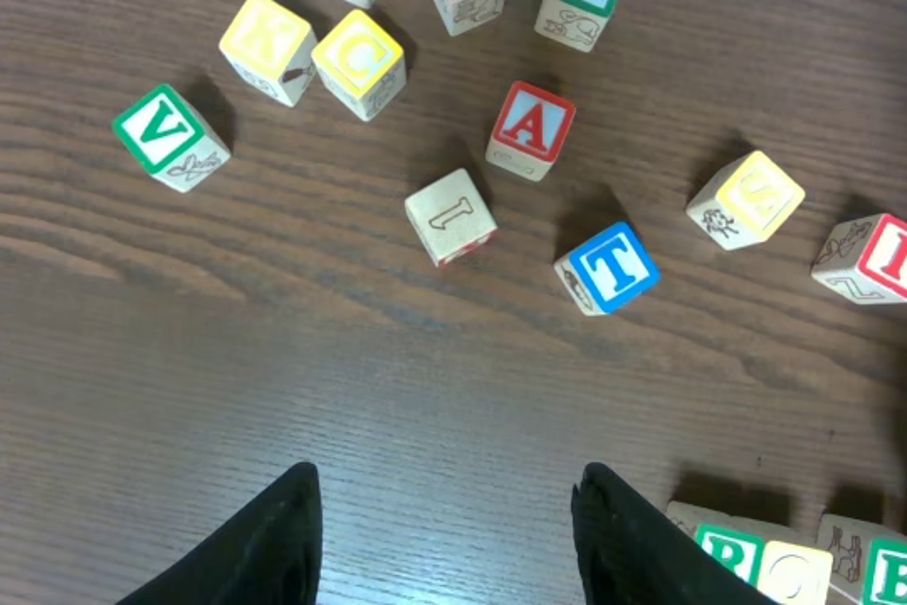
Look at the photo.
Find the gripper-frame vertical offset from the pointing axis to the wooden cube at (360,61).
6.3 cm up in the tool frame.
Find the gripper-frame vertical offset from the pointing axis to the block at (162,128).
3.7 cm up in the tool frame.
So how far away from us is the block at (162,128) in this picture?
Around 23.0 cm.
